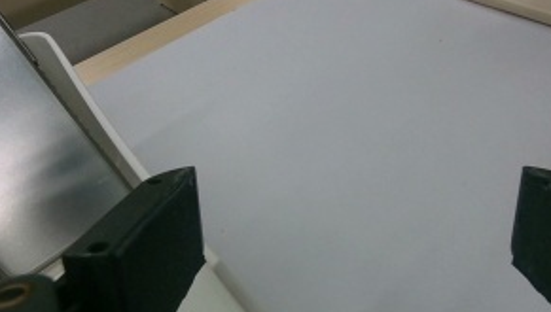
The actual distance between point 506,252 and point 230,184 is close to 160 millimeters.
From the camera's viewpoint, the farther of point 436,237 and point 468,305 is point 436,237.
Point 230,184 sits 260 millimeters from the camera.
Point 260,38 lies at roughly 382 millimeters from the camera.
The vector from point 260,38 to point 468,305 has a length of 289 millimeters.
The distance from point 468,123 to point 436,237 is 90 millimeters.
